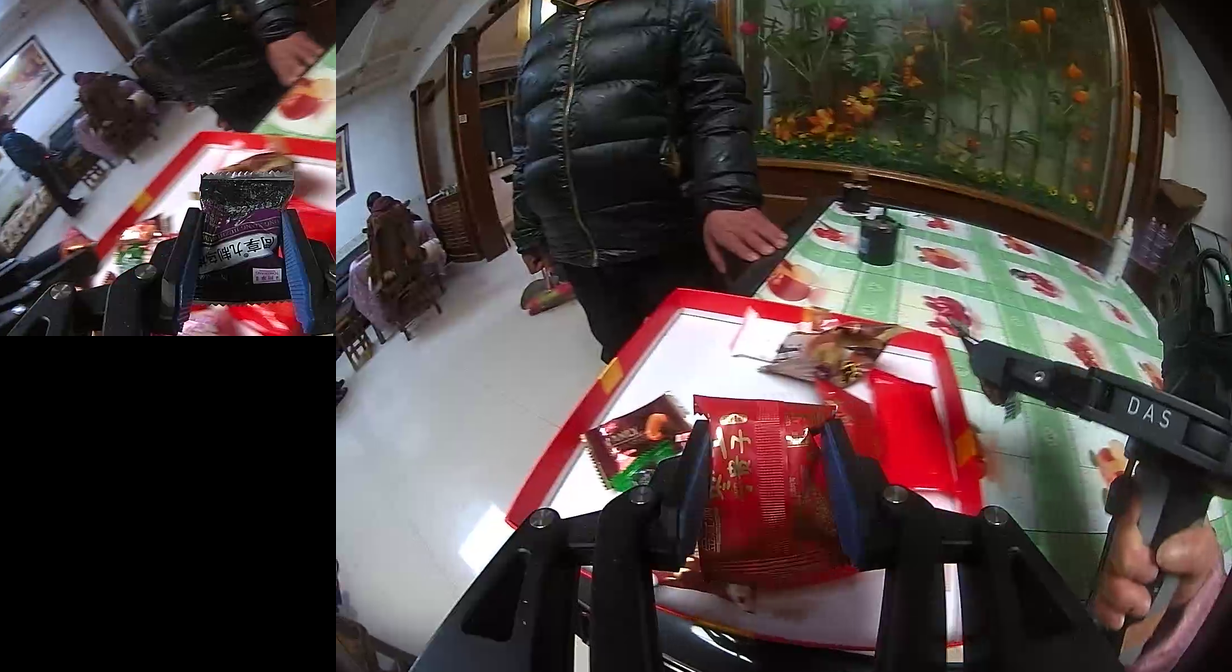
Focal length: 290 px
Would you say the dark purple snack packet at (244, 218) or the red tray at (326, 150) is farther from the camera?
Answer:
Farther: the red tray
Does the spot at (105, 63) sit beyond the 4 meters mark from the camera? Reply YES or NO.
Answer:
YES
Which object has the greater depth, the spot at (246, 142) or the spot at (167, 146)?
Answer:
The spot at (167, 146), by depth.
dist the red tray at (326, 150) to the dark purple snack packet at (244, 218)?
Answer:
Just about 0.15 meters.
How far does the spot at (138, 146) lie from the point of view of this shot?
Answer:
It's roughly 3.57 meters from the lens.
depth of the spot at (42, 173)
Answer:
The camera is 3.48 meters from the spot at (42, 173).
